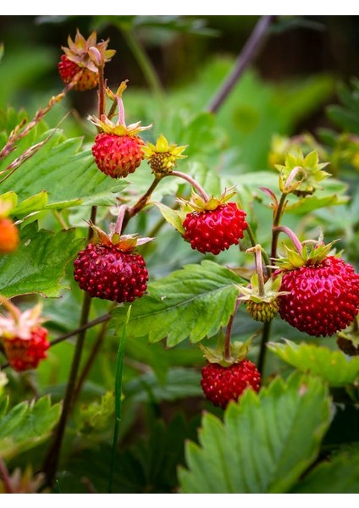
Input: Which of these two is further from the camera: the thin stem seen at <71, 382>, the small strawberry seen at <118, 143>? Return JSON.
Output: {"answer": "thin stem"}
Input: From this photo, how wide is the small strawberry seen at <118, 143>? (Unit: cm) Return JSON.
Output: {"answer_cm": 1.0}
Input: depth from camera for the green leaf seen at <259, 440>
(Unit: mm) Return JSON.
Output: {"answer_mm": 190}
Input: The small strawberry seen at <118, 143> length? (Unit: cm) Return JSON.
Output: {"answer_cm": 1.9}
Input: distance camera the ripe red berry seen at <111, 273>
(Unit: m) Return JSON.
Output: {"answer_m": 0.212}
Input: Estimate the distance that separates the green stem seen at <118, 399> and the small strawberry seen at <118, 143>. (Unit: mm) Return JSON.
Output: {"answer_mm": 51}
